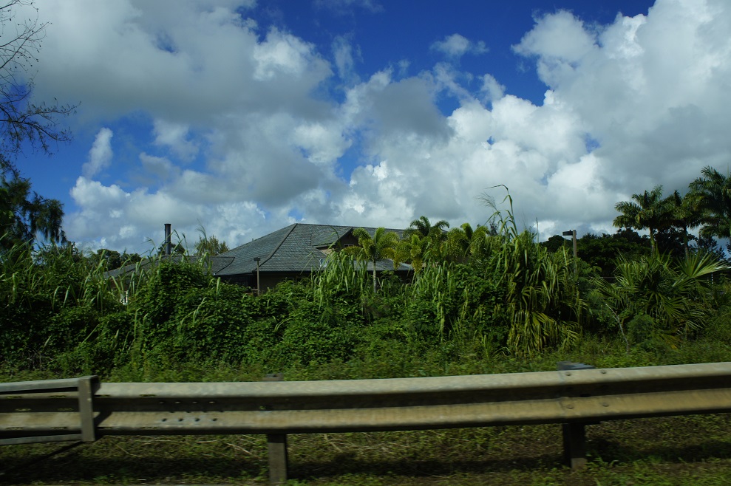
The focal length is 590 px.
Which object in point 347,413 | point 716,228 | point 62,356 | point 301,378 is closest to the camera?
point 347,413

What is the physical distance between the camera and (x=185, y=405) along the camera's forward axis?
4285 millimetres

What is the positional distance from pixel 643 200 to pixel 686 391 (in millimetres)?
64324

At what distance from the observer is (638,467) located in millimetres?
4469

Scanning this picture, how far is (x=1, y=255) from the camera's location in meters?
8.97

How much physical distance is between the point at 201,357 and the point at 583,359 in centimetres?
480

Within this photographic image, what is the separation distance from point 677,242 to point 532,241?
65.3 meters

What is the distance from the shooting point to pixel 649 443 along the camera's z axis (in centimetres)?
494

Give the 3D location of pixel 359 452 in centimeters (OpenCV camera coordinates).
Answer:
(-5, 174, 488)

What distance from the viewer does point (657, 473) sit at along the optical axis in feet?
14.3

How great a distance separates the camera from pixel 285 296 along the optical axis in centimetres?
895

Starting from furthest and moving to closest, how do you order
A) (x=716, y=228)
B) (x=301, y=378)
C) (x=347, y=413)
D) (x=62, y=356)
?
(x=716, y=228), (x=62, y=356), (x=301, y=378), (x=347, y=413)

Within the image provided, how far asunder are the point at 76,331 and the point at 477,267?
583cm

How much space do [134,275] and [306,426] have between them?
589 centimetres

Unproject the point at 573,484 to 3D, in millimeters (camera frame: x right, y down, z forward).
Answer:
(1489, 1735, 4215)

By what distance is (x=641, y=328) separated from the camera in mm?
8336

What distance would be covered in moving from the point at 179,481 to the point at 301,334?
137 inches

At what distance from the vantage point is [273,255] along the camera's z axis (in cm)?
3916

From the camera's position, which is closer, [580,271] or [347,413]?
[347,413]

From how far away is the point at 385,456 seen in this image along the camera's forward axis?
481 centimetres

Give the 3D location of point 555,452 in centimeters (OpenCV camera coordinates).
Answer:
(157, 173, 484)

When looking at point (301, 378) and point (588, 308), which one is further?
point (588, 308)

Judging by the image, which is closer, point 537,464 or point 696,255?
point 537,464
